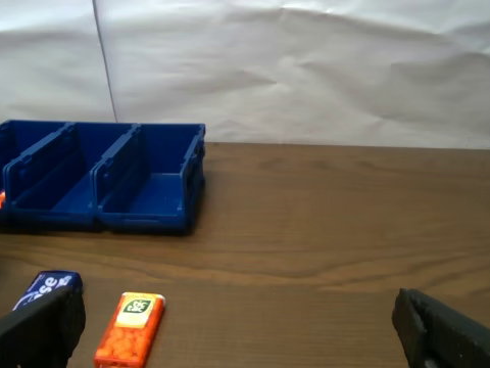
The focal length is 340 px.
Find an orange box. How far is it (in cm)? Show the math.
Pixel: (125, 347)
Endpoints: (110, 324), (152, 340)
Apparent size = √((152 - 110)² + (340 - 324)²) = 45 px
Real size ≈ 3.6 cm
Distance = focal length · real size / apparent size = 340 · 3.6 / 45 = 27.2 cm
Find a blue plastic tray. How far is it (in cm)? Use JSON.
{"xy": [145, 172], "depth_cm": 47.7}
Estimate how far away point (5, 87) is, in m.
0.582
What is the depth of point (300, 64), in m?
0.518
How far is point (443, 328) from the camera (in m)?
0.078
